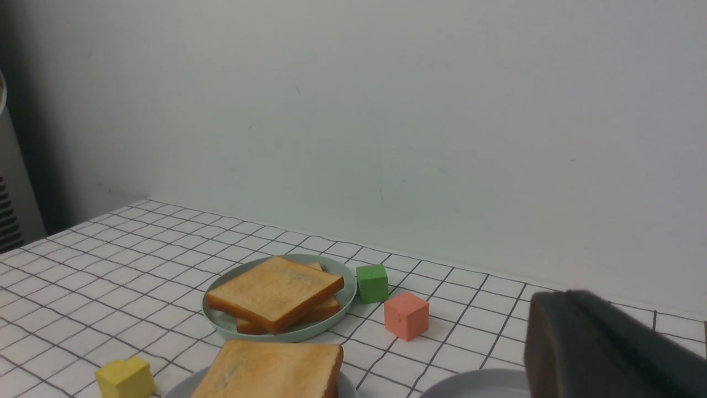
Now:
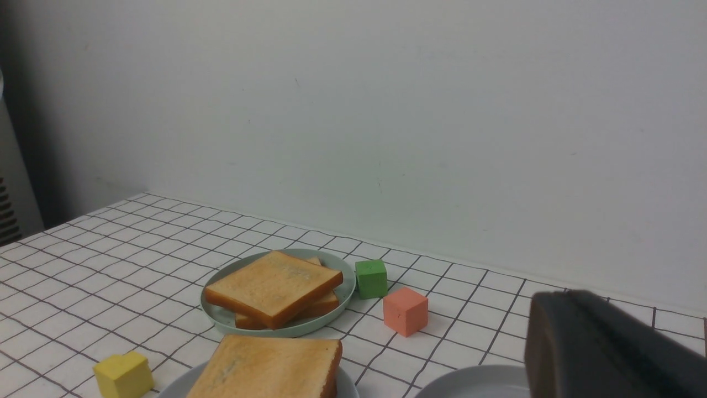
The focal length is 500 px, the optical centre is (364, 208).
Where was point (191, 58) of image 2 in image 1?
[193, 65]
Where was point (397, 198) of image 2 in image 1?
[397, 203]
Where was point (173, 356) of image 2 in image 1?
[175, 361]
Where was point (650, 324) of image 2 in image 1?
[651, 327]
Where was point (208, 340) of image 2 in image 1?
[210, 345]
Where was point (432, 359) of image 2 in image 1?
[433, 363]
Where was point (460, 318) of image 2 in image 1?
[461, 322]
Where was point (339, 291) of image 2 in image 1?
[341, 296]
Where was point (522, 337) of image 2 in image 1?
[522, 341]
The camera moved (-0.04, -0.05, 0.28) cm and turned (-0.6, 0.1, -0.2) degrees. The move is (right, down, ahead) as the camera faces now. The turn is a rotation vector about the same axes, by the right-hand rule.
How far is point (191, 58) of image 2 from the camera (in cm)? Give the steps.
Same point in image 1: (193, 65)
Lens distortion: small
With the camera's turn undone = (193, 65) rotated by (0.6, -0.1, 0.2) degrees = (192, 59)
Parallax in x = 192 − 191 = 1 px, too small to triangulate
Depth ≈ 81.5 cm
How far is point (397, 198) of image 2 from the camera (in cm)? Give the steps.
Same point in image 1: (397, 203)
Lens distortion: small
With the camera's turn undone = (397, 203) rotated by (0.6, -0.1, 0.2) degrees = (396, 198)
Parallax in x = 396 − 397 = -1 px, too small to triangulate
Depth ≈ 70.7 cm
